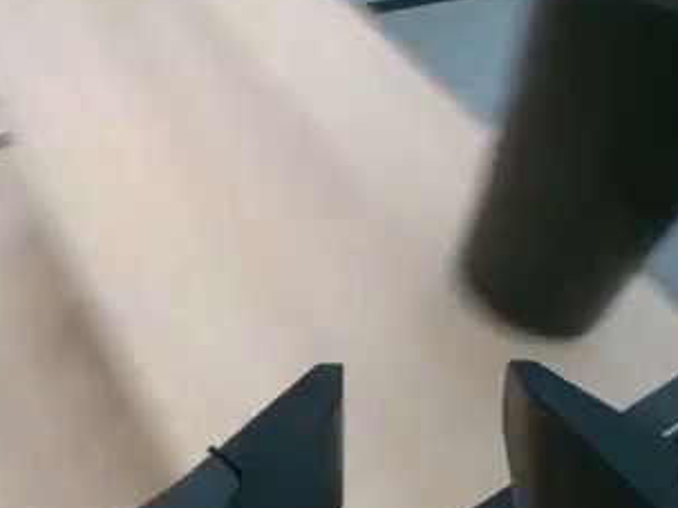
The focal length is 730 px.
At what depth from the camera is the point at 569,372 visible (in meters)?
0.244

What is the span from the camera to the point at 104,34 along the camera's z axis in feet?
1.108

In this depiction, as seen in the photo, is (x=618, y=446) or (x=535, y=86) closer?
(x=618, y=446)

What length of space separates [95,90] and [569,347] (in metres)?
0.218

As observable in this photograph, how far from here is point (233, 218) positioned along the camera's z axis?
0.887 feet

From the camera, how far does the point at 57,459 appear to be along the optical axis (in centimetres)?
34.7

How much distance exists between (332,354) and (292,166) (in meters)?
0.092

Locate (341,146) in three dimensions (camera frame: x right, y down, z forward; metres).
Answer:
(0.001, -0.045, 0.307)

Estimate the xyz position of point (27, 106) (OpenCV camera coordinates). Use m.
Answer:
(-0.126, -0.060, 0.296)

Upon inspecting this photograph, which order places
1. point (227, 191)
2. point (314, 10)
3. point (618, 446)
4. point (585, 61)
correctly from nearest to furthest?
point (618, 446), point (585, 61), point (227, 191), point (314, 10)

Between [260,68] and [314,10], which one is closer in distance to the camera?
[260,68]

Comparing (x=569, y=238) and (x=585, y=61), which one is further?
(x=569, y=238)

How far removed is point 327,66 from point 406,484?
0.693 feet

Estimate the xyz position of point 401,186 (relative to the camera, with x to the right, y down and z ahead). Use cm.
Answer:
(2.6, -2.7, 29.6)

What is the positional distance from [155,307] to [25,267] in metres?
0.222

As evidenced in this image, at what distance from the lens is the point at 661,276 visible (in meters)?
1.690

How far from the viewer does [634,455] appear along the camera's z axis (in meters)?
0.072

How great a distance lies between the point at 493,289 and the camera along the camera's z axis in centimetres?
25.1

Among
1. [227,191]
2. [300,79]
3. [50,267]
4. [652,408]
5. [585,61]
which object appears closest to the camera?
[585,61]

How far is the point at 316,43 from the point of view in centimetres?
36.0

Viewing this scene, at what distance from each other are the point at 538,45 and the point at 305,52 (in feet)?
0.585

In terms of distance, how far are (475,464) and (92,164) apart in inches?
7.04

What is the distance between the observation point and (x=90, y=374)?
0.382m
